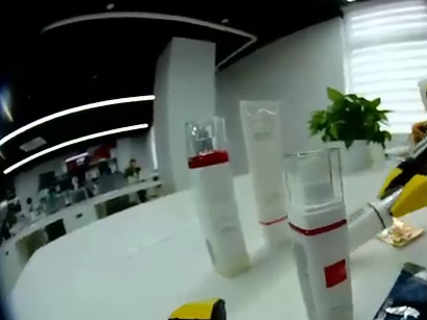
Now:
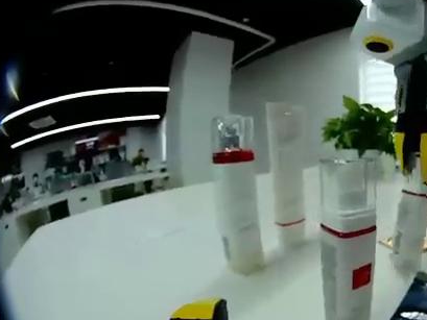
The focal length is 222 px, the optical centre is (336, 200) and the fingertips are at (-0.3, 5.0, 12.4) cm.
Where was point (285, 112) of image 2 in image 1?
[259, 109]
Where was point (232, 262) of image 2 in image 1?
[217, 264]
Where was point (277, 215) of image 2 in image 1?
[260, 214]
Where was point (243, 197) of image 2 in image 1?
[221, 199]
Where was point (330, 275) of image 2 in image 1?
[304, 274]
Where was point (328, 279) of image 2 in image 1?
[303, 278]
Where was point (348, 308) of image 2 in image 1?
[326, 306]
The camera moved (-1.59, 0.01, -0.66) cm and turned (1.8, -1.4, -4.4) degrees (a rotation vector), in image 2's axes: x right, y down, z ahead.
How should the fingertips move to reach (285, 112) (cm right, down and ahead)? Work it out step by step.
Match in image 1: (259, 109)
Lens distortion: too large to triangulate
Depth by eye ≈ 25.5 cm
Right of the camera ≈ -6.4 cm
Down from the camera ≈ -11.0 cm
Offset = (right, down, depth) - fingertips = (-6.4, -11.0, 25.5) - (-0.3, 5.0, 12.4) = (-6.1, -16.0, 13.1) cm
If I closed now, would that point be between the fingertips? no
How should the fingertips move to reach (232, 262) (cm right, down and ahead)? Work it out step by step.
Match in image 1: (217, 264)
Lens distortion: too large to triangulate
Depth by eye ≈ 21.3 cm
Right of the camera ≈ -11.2 cm
Down from the camera ≈ 6.6 cm
Offset = (right, down, depth) - fingertips = (-11.2, 6.6, 21.3) - (-0.3, 5.0, 12.4) = (-10.9, 1.6, 8.9) cm
If I closed now, would that point be between the fingertips? no
